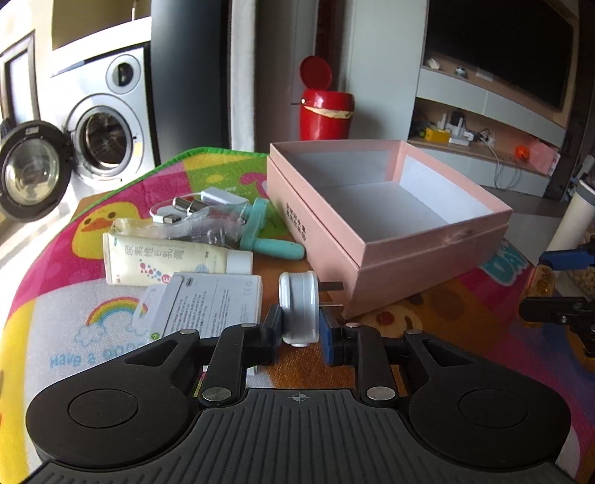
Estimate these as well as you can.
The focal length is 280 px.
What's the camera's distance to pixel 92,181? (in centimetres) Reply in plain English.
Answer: 114.0 centimeters, roughly.
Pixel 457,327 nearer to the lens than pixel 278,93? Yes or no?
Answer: yes
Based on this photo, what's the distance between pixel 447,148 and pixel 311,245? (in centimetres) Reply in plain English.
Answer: About 191.7 centimeters apart.
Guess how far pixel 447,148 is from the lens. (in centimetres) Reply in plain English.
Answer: Depth: 168.1 centimeters.
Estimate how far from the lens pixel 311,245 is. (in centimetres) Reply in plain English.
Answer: Around 22.9 centimeters.
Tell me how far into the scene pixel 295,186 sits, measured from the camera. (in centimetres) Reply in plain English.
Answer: I'd estimate 24.4 centimeters.
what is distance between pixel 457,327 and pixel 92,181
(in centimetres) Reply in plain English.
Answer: Approximately 158.7 centimeters.
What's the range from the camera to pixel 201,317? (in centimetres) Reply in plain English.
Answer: Roughly 16.2 centimeters from the viewpoint.
